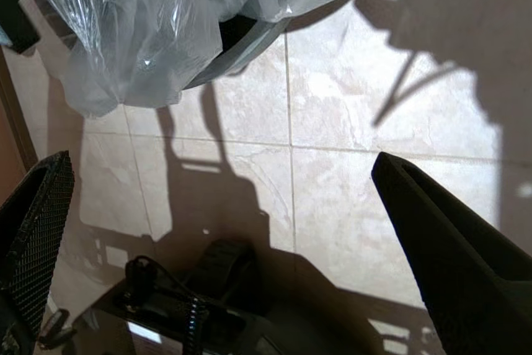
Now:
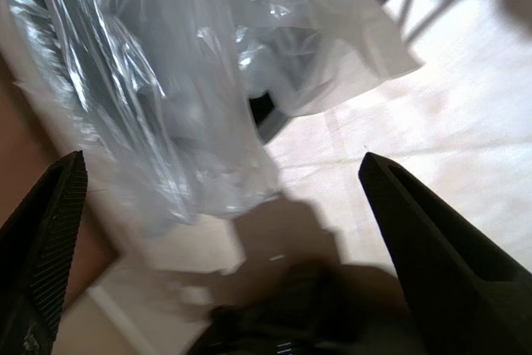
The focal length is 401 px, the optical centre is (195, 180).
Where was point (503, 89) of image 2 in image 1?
[444, 107]
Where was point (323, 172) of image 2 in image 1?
[269, 153]
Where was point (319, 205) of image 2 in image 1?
[258, 185]
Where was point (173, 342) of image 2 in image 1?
[83, 302]
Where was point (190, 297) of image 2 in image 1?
[111, 258]
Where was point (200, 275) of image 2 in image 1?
[125, 237]
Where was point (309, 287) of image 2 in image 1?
[230, 260]
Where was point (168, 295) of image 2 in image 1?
[90, 253]
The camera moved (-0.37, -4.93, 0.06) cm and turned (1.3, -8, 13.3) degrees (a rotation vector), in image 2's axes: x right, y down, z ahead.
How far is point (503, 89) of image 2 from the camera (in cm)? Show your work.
Match in image 1: (444, 107)
Lens distortion: too large to triangulate
Depth ≈ 41.2 cm
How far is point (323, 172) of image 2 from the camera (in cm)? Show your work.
Match in image 1: (269, 153)
Lens distortion: small
Without the rotation = (269, 153) rotated by (-1.3, 8, -13.3) degrees = (321, 138)
Parallax in y = 138 - 172 = -34 px
Pixels from centre = 138 - 180 = -42 px
Depth = (focal length · move down - pixels from centre · move ahead) / parallax = (401 · (-4.93) - (-42) · 0.06) / (-34) = (-1976.93 - (-2.52)) / (-34) = -1974.41 / (-34) = 58.1 cm
